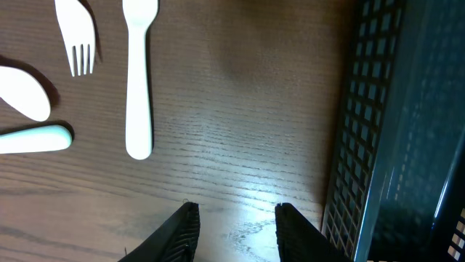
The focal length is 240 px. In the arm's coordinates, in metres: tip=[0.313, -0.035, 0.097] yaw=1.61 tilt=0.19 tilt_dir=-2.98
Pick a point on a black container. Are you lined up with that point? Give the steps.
Black container: pixel (396, 196)
Where the gripper would land: (236, 137)
Offset right in the picture ~ 0.142 m
Offset up in the picture ~ -0.051 m
Picture right, in the arm's axes = (cos(yaw), sin(yaw)) = (cos(1.61), sin(1.61)) = (-0.039, 0.999)
Picture up, in the arm's axes = (-sin(yaw), cos(yaw)) = (-0.999, -0.039)
Move = offset right * picture right + offset up * picture up = 0.142 * (-0.039, 0.999) + (-0.051) * (-0.999, -0.039) = (0.045, 0.144) m
New position = tip + move = (0.313, -0.035) + (0.045, 0.144) = (0.358, 0.109) m
Distance to move = sqrt(0.045**2 + 0.144**2) = 0.151 m
Lined up (within 0.02 m)? 0.151 >= 0.02, so no
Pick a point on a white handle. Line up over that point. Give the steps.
White handle: pixel (46, 138)
Where the gripper would land: (236, 137)
Offset right in the picture ~ -0.162 m
Offset up in the picture ~ -0.002 m
Picture right, in the arm's axes = (cos(yaw), sin(yaw)) = (cos(1.61), sin(1.61)) = (-0.039, 0.999)
Picture up, in the arm's axes = (-sin(yaw), cos(yaw)) = (-0.999, -0.039)
Move = offset right * picture right + offset up * picture up = -0.162 * (-0.039, 0.999) + (-0.002) * (-0.999, -0.039) = (0.008, -0.162) m
New position = tip + move = (0.313, -0.035) + (0.008, -0.162) = (0.321, -0.197) m
Distance to move = sqrt(0.008**2 + (-0.162)**2) = 0.162 m
Already lined up (within 0.02 m)? 0.162 >= 0.02, so no
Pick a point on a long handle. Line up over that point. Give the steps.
Long handle: pixel (138, 116)
Where the gripper would land: (236, 137)
Offset right in the picture ~ -0.080 m
Offset up in the picture ~ 0.018 m
Picture right, in the arm's axes = (cos(yaw), sin(yaw)) = (cos(1.61), sin(1.61)) = (-0.039, 0.999)
Picture up, in the arm's axes = (-sin(yaw), cos(yaw)) = (-0.999, -0.039)
Move = offset right * picture right + offset up * picture up = -0.080 * (-0.039, 0.999) + 0.018 * (-0.999, -0.039) = (-0.015, -0.081) m
New position = tip + move = (0.313, -0.035) + (-0.015, -0.081) = (0.298, -0.116) m
Distance to move = sqrt((-0.015)**2 + (-0.081)**2) = 0.082 m
Already lined up (within 0.02 m)? 0.082 >= 0.02, so no
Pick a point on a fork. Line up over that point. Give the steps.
Fork: pixel (75, 18)
Where the gripper would land: (236, 137)
Offset right in the picture ~ -0.120 m
Offset up in the picture ~ 0.092 m
Picture right, in the arm's axes = (cos(yaw), sin(yaw)) = (cos(1.61), sin(1.61)) = (-0.039, 0.999)
Picture up, in the arm's axes = (-sin(yaw), cos(yaw)) = (-0.999, -0.039)
Move = offset right * picture right + offset up * picture up = -0.120 * (-0.039, 0.999) + 0.092 * (-0.999, -0.039) = (-0.087, -0.123) m
New position = tip + move = (0.313, -0.035) + (-0.087, -0.123) = (0.226, -0.158) m
Distance to move = sqrt((-0.087)**2 + (-0.123)**2) = 0.151 m
Already lined up (within 0.02 m)? 0.151 >= 0.02, so no
